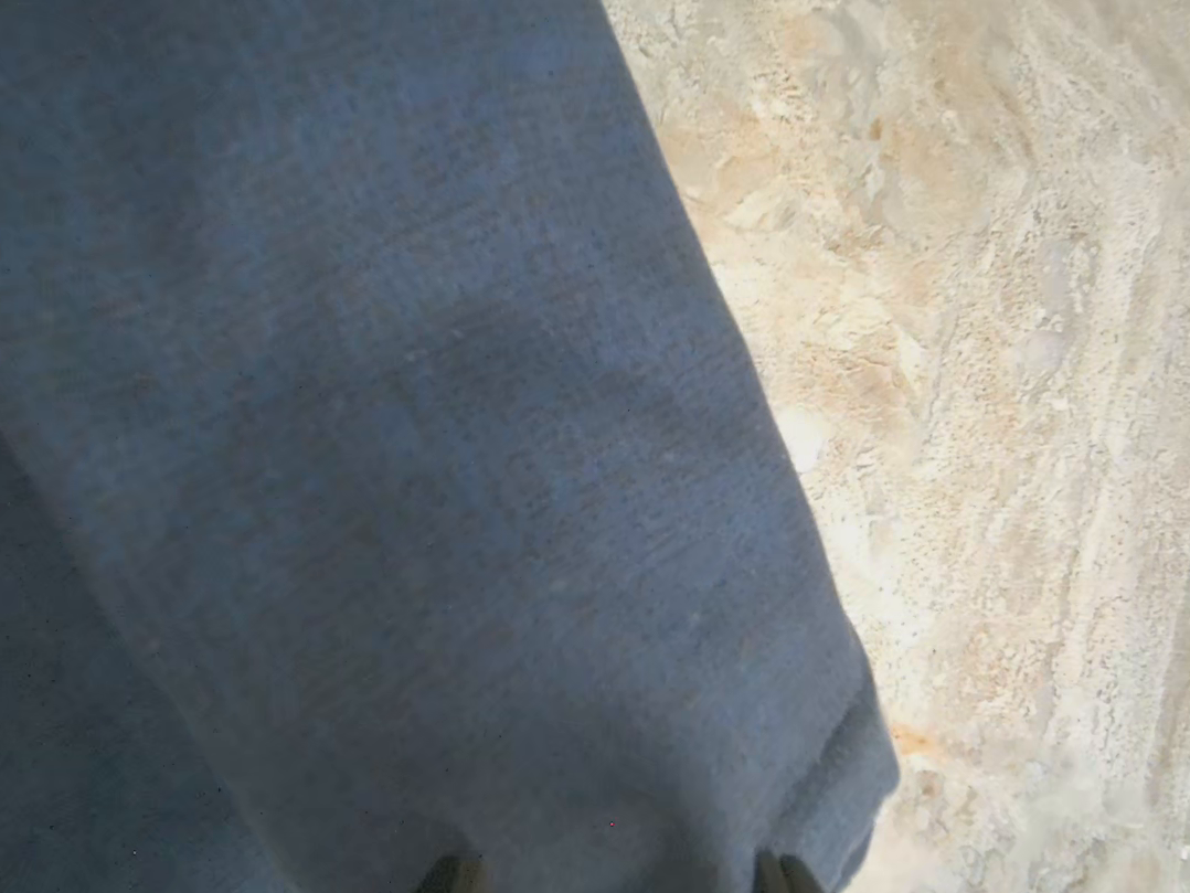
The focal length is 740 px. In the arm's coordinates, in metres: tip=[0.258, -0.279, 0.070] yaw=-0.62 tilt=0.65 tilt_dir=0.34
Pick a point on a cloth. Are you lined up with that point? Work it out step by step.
Cloth: pixel (128, 729)
Where the gripper would land if lowered straight down: (522, 730)
Offset right in the image ≈ -0.064 m
Offset up in the image ≈ 0.011 m
Image right, in the arm's axes = (cos(yaw), sin(yaw)) = (cos(-0.62), sin(-0.62)) = (0.814, -0.581)
Image up, in the arm's axes = (-sin(yaw), cos(yaw)) = (0.581, 0.814)
Move = offset right × image right + offset up × image up = -0.064 × (0.814, -0.581) + 0.011 × (0.581, 0.814) = (-0.046, 0.046) m
Goal = tip + move = (0.258, -0.279) + (-0.046, 0.046) = (0.212, -0.233) m
Distance to move = √((-0.046)² + 0.046²) = 0.065 m
Lined up (within 0.02 m)? 0.065 ≥ 0.02, so no
